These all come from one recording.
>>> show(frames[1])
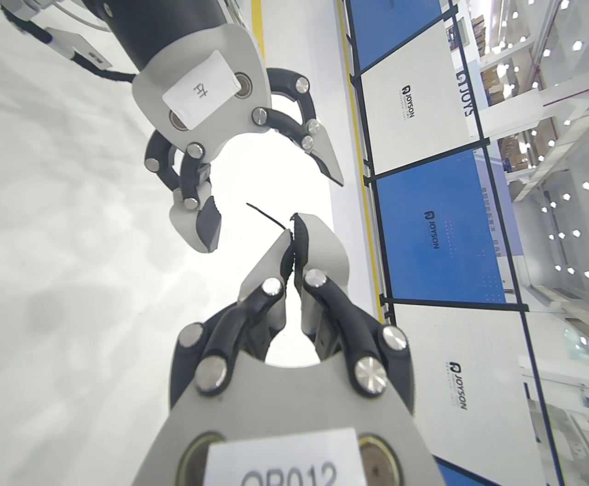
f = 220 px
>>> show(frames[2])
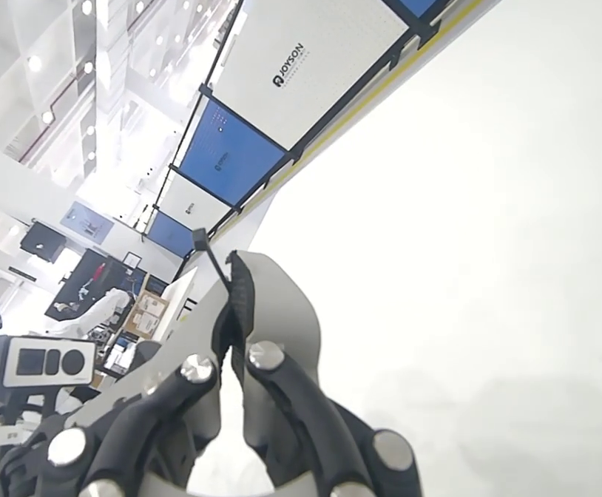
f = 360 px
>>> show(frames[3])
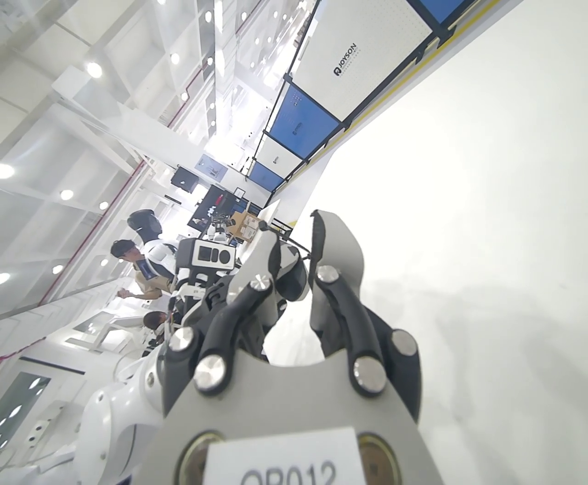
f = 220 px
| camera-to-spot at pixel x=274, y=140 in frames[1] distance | 44.4 cm |
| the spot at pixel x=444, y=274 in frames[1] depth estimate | 193.5 cm |
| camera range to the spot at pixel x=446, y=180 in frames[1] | 198.1 cm |
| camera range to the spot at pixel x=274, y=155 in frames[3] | 425.0 cm |
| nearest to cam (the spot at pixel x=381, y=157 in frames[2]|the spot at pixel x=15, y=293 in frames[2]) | The spot at pixel x=381, y=157 in frames[2] |
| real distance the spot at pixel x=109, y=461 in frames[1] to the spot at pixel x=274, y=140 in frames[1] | 50.5 cm |
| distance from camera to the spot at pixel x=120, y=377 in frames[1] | 20.6 cm |
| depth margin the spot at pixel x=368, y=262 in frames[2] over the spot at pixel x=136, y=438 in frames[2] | 24.5 cm |
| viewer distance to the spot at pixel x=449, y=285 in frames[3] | 17.0 cm |
